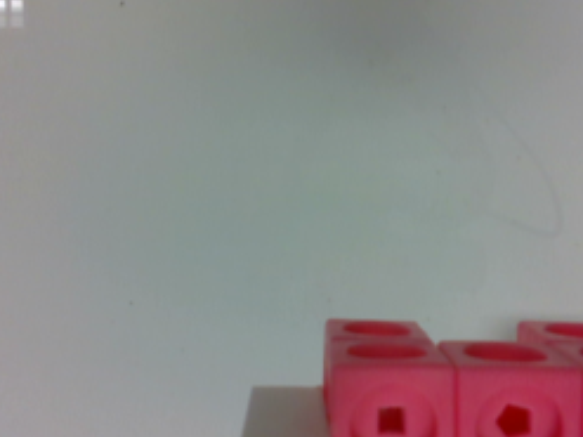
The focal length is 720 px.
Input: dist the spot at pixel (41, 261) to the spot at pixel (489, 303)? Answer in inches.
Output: 6.3 in
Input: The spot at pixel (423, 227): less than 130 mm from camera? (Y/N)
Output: N
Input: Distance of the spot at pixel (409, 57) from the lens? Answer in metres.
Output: 0.259 m
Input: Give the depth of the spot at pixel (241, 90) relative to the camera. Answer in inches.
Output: 10.2 in
